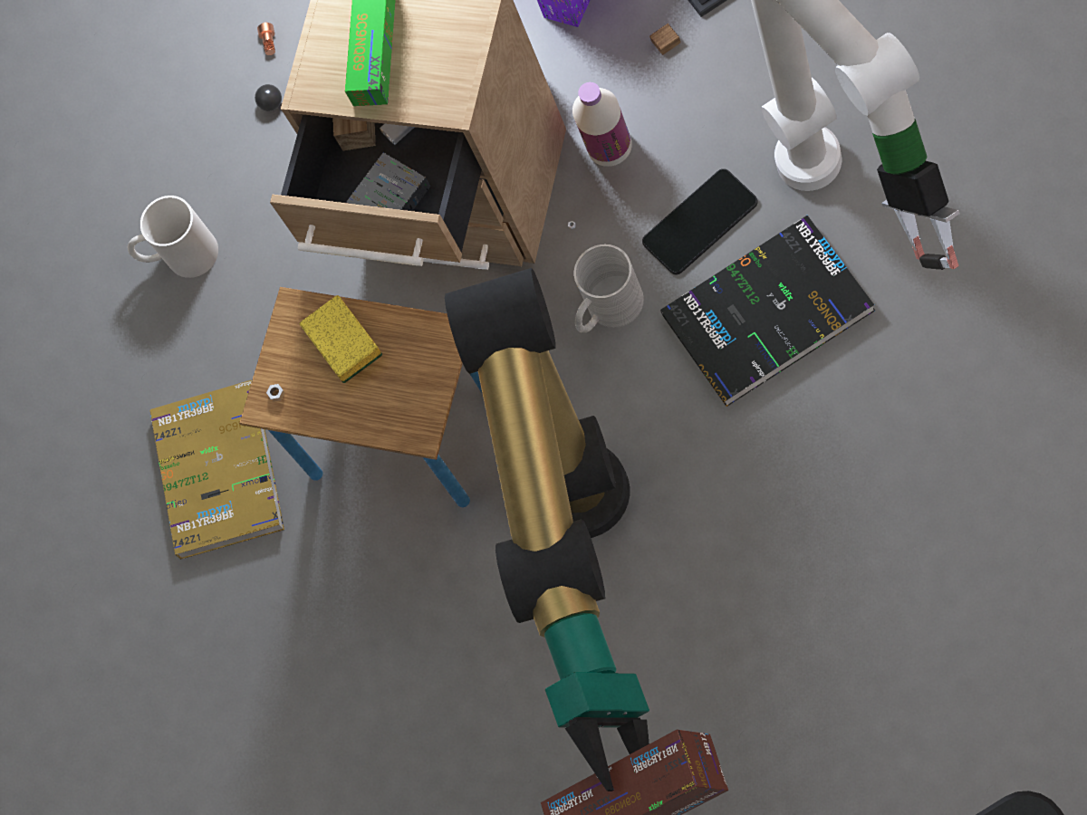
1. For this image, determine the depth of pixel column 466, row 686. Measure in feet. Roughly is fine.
11 feet.
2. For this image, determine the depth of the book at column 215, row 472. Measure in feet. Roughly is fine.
11 feet.
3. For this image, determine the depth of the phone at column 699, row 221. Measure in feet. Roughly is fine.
11 feet.
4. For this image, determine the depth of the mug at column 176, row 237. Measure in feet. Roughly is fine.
12 feet.
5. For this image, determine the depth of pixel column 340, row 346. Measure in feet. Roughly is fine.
10 feet.
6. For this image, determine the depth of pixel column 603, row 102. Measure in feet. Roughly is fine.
11 feet.
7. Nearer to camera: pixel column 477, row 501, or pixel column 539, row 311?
Pixel column 539, row 311.
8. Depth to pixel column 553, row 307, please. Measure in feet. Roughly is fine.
11 feet.
